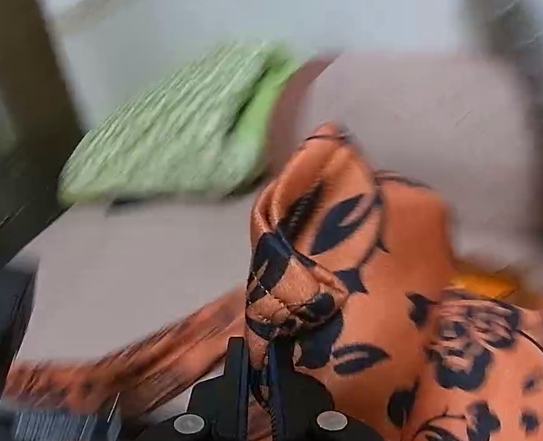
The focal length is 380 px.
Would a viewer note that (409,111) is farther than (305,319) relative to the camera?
Yes

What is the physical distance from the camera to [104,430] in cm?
14.1

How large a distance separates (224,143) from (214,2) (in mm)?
460

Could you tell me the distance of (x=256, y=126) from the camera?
0.709m

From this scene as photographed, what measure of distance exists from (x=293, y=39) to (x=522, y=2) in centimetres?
53.1

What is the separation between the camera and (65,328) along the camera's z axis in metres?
0.518

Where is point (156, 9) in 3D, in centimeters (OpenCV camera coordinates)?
(-31.2, -60.0, 93.1)

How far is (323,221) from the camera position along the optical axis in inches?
5.02

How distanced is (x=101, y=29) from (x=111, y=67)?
13.9cm

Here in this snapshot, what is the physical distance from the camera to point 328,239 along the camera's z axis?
125 millimetres

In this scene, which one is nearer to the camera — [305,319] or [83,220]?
[305,319]

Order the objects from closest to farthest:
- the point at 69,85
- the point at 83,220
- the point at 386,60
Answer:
1. the point at 386,60
2. the point at 83,220
3. the point at 69,85

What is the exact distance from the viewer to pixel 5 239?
38.81 inches

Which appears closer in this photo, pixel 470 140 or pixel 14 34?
pixel 470 140

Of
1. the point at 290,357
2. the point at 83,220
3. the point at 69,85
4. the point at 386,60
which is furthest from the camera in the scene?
the point at 69,85

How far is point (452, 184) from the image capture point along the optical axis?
0.533m

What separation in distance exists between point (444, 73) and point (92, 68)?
113.2 centimetres

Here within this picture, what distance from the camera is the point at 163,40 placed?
0.977 metres

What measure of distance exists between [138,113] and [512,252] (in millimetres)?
771

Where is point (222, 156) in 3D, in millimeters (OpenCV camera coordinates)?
(-83, -110, 656)

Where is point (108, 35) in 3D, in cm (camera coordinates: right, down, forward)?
(-51.3, -60.5, 105.9)

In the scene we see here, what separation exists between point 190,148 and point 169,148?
0.052 metres

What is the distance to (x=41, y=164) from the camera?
1092 millimetres
